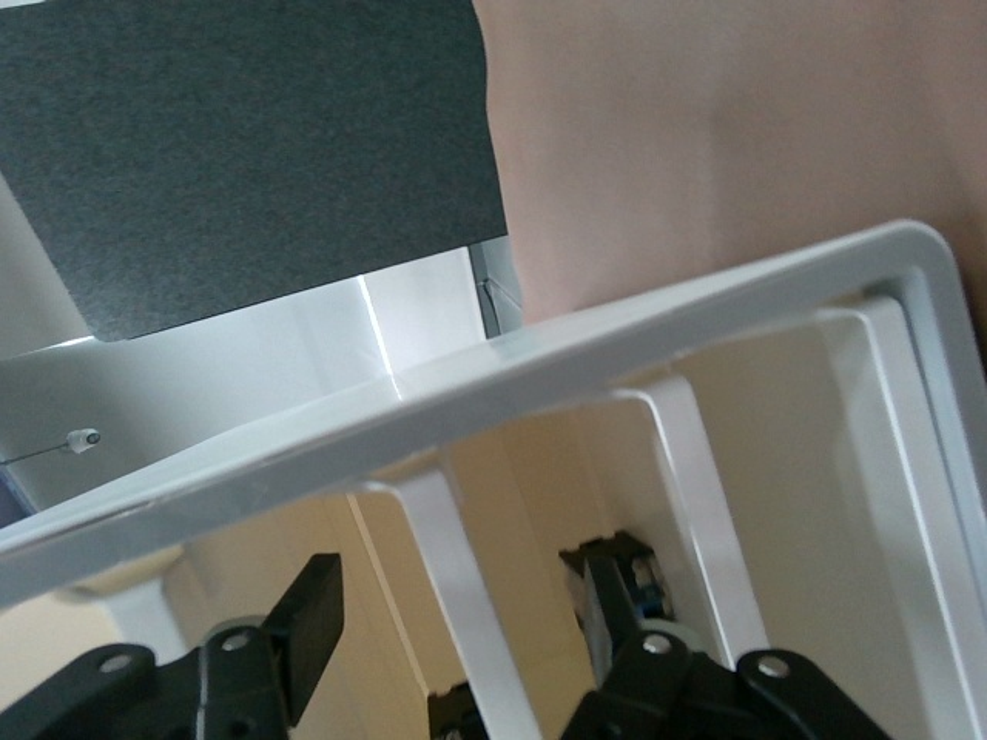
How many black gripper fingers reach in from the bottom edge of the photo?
Two
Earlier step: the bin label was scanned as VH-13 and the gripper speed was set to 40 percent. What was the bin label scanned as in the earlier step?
The bin label was scanned as VH-13.
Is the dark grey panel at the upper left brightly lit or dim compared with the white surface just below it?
The dark grey panel looks dim next to the brighter white surface below it.
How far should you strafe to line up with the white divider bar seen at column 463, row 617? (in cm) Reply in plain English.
For the white divider bar seen at column 463, row 617: 0.2 centimetres to the right.
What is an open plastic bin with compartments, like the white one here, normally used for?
Holding and sorting items
